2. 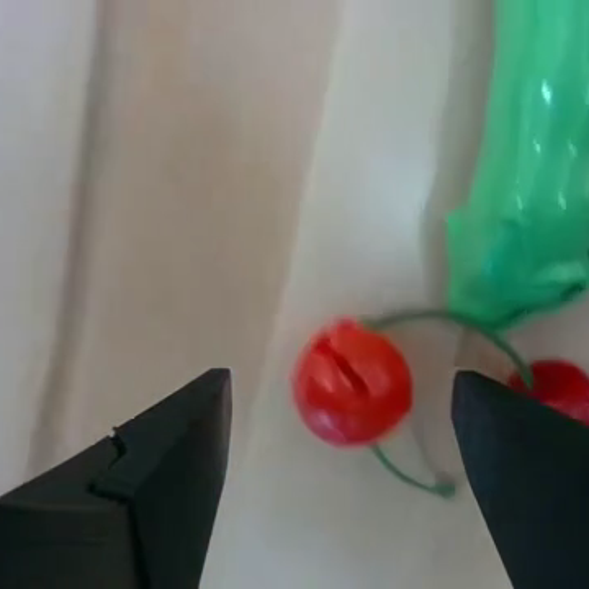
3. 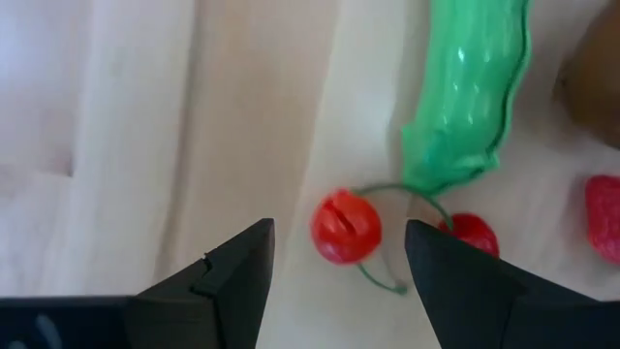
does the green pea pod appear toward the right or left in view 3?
right
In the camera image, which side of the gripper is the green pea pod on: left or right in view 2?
right
